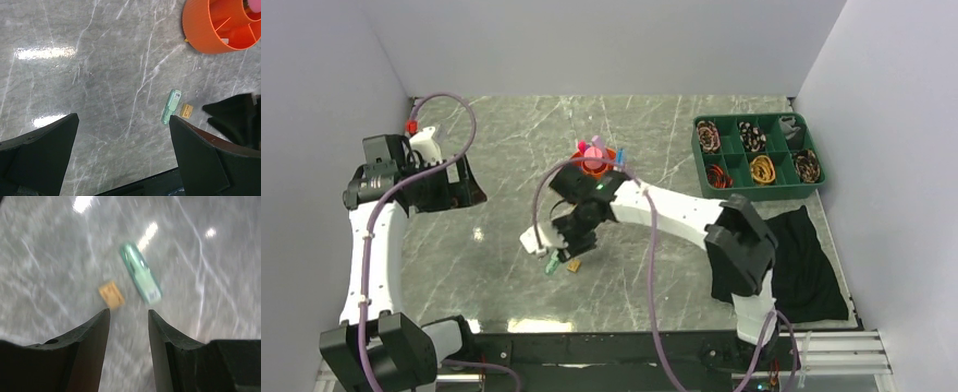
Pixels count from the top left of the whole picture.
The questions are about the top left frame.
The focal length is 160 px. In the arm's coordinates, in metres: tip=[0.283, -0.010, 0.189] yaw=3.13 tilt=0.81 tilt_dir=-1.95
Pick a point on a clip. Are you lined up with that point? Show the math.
Clip: pixel (173, 106)
Spot straight below the gripper: (95, 96)
Offset right in the picture ≈ 0.176 m
Offset up in the picture ≈ -0.029 m
Picture right, in the arm's axes = (cos(yaw), sin(yaw)) = (cos(3.13), sin(3.13)) = (-1.000, 0.012)
Picture up, in the arm's axes = (-sin(yaw), cos(yaw)) = (-0.012, -1.000)
Move = offset right × picture right + offset up × picture up = 0.176 × (-1.000, 0.012) + (-0.029) × (-0.012, -1.000) = (-0.176, 0.031) m
Goal = tip + move = (0.283, -0.010) + (-0.176, 0.031) = (0.107, 0.021) m
Length of the move = √((-0.176)² + 0.031²) = 0.179 m
Lined up (within 0.02 m)? 0.179 ≥ 0.02, so no
